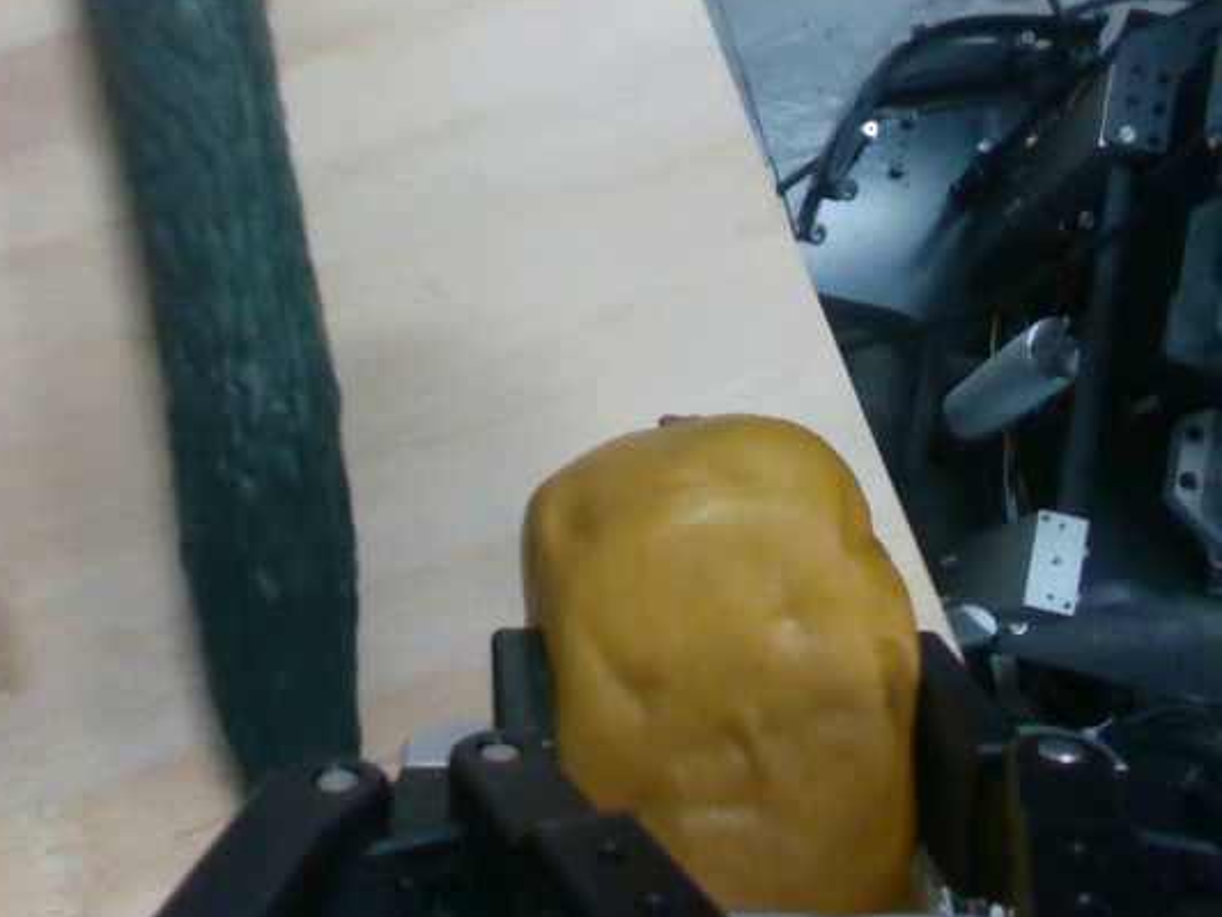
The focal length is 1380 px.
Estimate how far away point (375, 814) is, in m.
0.13
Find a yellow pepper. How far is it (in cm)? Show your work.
Position in the image: (720, 600)
Edge pixels: (552, 665), (917, 665)
Span in the image = 917 - 552 = 365 px
Physical span ~ 4.2 cm
Distance = focal length * physical span / span in the image = 1380 * 4.2 / 365 = 15.9 cm
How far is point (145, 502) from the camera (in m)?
0.30
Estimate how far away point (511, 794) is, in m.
0.13
